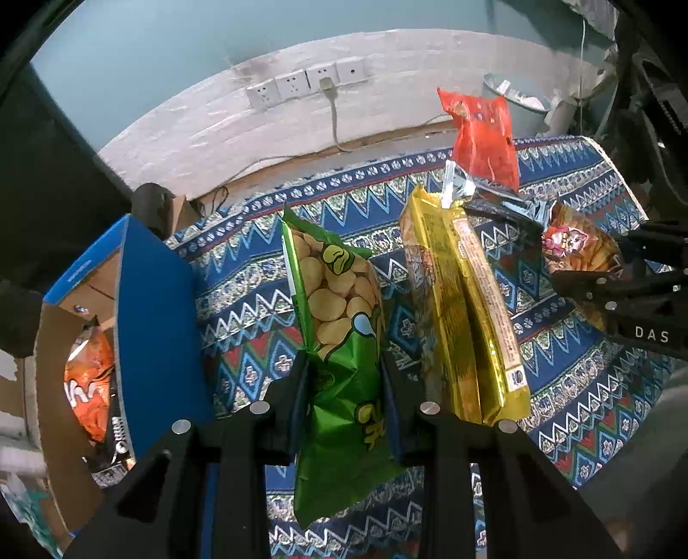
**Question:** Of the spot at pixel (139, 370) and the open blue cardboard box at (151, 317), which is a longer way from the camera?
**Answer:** the open blue cardboard box at (151, 317)

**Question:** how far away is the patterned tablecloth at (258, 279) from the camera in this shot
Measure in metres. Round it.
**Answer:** approximately 0.23 m

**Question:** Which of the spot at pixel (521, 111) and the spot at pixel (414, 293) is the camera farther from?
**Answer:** the spot at pixel (521, 111)

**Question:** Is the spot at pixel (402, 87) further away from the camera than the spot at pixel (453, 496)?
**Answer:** yes

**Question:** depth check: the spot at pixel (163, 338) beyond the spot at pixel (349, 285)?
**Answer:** yes

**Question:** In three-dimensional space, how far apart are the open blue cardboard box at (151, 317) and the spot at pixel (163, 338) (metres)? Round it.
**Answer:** approximately 0.02 m

